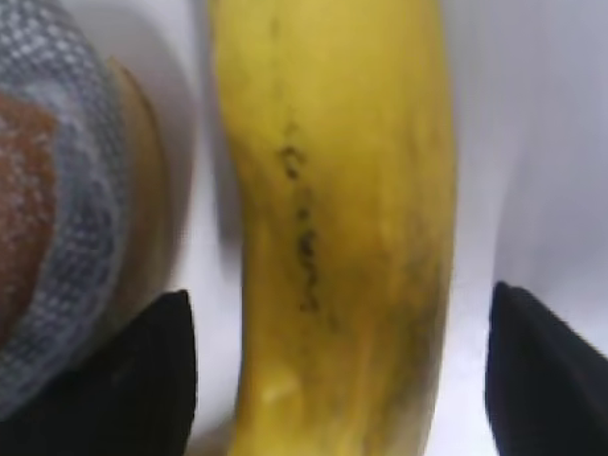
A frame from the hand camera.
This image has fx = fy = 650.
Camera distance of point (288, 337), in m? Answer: 0.099
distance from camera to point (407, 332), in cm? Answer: 9.9
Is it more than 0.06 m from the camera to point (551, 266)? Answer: Yes.
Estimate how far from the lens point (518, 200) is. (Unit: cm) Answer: 13.1
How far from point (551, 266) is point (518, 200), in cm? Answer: 1.6
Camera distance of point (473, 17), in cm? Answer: 12.4
